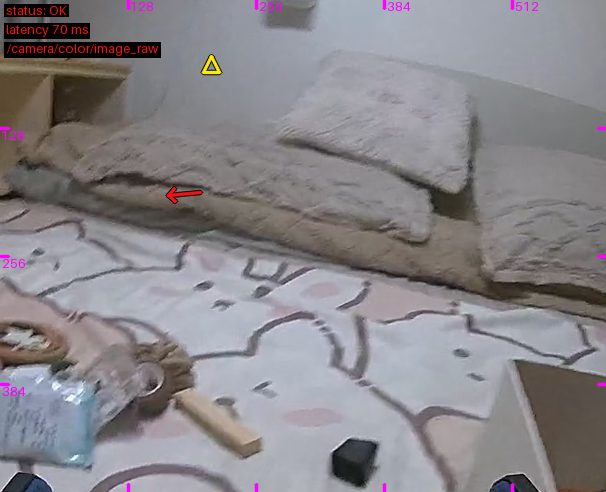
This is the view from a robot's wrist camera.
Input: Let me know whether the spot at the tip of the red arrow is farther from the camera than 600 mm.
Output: Yes.
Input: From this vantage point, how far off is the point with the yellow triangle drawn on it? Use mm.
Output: 1290 mm.
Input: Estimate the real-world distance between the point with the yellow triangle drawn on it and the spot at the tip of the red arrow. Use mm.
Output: 568 mm.
